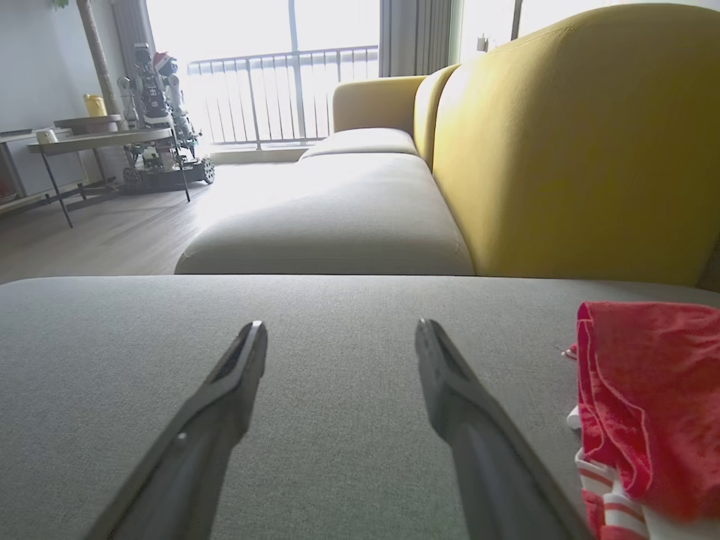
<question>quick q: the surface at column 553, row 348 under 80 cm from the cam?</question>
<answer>Yes.</answer>
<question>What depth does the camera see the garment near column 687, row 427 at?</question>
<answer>19.7 cm.</answer>
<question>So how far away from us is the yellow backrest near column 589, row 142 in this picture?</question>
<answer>51.7 cm.</answer>
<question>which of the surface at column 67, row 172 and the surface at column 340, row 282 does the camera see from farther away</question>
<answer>The surface at column 67, row 172.</answer>
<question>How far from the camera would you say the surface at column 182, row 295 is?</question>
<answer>43.6 cm.</answer>
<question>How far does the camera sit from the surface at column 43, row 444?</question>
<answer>22.9 cm.</answer>
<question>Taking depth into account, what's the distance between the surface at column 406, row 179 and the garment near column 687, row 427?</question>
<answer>92.0 cm.</answer>
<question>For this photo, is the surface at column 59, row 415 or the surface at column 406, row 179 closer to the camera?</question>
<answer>The surface at column 59, row 415.</answer>
